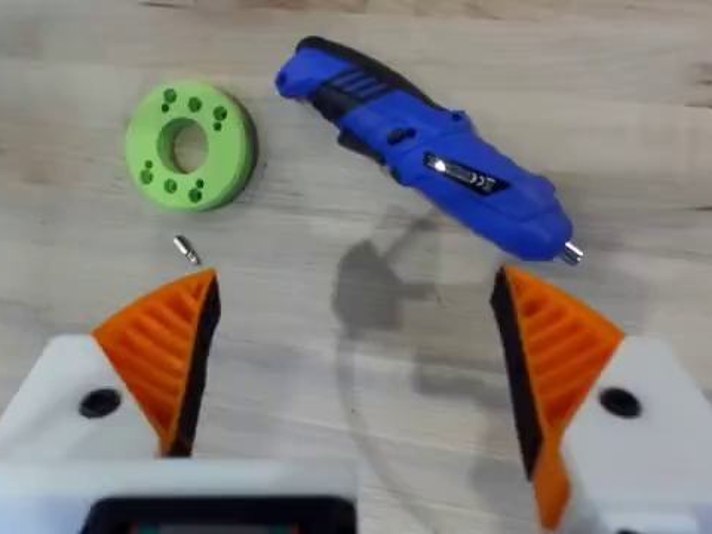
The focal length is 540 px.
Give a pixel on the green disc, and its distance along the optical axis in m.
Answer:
(193, 141), 0.381 m

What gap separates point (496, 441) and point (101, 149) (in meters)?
0.348

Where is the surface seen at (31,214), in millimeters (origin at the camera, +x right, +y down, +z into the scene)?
(-248, -40, 411)

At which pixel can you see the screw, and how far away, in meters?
(187, 251), 0.388 meters

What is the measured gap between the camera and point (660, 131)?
33.1 cm

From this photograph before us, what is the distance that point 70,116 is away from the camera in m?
0.399

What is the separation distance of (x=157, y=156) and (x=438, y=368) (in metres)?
0.238

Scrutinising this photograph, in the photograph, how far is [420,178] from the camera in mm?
316

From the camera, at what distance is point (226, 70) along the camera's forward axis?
0.375 m

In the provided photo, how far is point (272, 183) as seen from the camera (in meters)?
0.376

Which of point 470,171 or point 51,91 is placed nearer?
point 470,171

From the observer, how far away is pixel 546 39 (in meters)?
0.338

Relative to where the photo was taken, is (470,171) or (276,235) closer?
(470,171)

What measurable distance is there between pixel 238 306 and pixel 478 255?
17.1 centimetres

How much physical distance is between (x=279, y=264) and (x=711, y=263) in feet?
0.895

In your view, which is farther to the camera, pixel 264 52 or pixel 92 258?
pixel 92 258

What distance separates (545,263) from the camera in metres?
0.349

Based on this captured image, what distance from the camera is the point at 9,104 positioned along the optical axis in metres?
0.407

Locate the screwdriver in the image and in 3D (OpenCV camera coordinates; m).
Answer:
[429, 149], at (0.042, -0.068, 0.312)

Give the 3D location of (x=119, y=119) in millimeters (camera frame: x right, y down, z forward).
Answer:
(-173, -108, 392)
